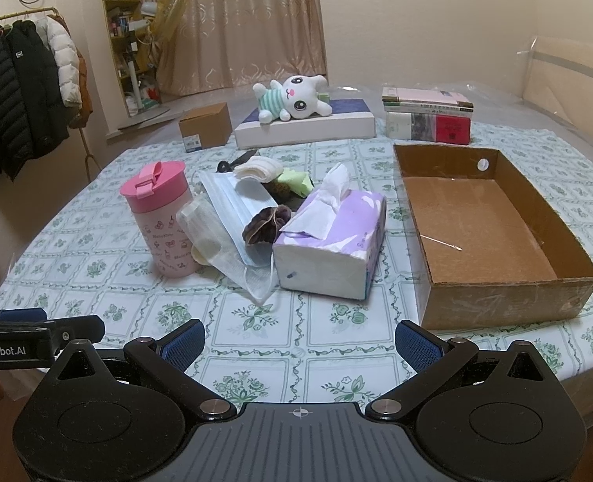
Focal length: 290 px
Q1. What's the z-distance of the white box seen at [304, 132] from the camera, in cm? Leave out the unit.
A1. 69.2

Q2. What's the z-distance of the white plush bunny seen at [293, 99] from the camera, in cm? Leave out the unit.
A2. 66.0

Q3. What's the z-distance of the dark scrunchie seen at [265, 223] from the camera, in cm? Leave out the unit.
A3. 31.4

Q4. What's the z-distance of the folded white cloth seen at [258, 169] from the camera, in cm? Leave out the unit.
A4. 38.0

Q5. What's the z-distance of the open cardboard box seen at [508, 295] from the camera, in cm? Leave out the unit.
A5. 21.3

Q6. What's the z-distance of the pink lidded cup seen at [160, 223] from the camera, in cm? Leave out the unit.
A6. 32.9

